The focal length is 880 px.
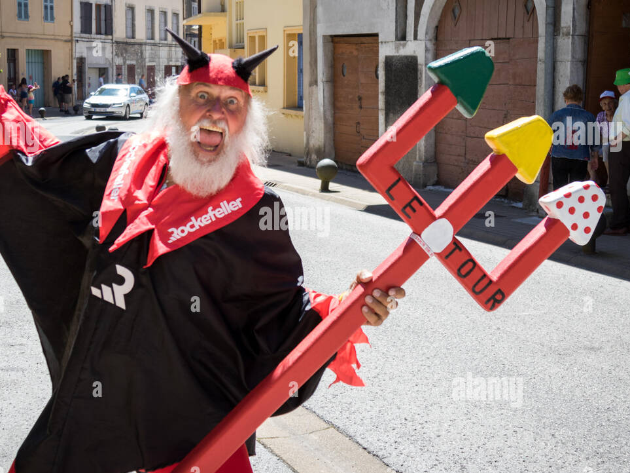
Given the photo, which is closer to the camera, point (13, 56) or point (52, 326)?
point (52, 326)

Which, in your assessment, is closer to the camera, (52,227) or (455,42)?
(52,227)

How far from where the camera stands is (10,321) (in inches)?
274

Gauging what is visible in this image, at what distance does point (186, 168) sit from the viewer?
2959mm

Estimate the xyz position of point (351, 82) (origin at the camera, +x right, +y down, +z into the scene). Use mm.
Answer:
(762, -3201, 18450)

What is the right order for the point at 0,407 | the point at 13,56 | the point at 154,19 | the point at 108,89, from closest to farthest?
the point at 0,407 → the point at 108,89 → the point at 13,56 → the point at 154,19

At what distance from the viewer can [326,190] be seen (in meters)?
15.8

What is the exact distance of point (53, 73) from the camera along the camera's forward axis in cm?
4813

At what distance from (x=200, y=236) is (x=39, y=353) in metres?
3.76

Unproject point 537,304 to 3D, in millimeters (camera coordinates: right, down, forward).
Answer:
(1995, 608, 7943)

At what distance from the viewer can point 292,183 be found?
665 inches

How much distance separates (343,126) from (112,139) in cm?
1583

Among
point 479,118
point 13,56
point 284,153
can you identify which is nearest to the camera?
point 479,118

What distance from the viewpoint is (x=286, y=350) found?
294 cm

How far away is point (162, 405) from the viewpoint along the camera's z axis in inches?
113

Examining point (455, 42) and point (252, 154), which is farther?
point (455, 42)

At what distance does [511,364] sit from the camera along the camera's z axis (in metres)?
6.18

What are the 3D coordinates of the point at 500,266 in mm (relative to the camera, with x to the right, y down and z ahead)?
(513, 84, 2451)

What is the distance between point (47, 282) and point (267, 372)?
3.07 ft

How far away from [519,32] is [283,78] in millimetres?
9458

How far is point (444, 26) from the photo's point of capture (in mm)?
15334

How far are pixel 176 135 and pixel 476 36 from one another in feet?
40.3

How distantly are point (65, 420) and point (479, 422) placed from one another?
2.95 meters
